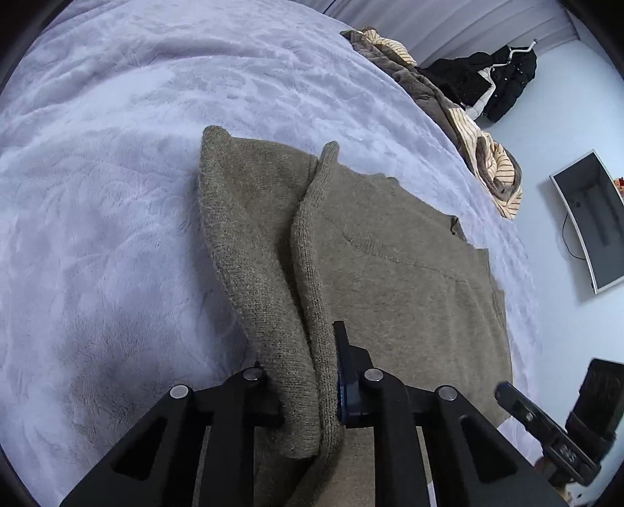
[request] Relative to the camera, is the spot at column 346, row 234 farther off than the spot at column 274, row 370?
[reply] yes
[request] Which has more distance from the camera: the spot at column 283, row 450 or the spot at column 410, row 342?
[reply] The spot at column 410, row 342 is the more distant one.
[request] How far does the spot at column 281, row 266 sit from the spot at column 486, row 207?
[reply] Roughly 517 mm in a straight line.
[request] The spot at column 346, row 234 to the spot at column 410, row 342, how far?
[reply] My estimate is 92 mm.
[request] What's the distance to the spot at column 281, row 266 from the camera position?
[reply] 131 mm from the camera.
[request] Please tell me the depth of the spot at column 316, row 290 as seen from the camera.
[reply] Close to 114 mm.
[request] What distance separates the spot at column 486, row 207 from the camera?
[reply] 425 mm, roughly.
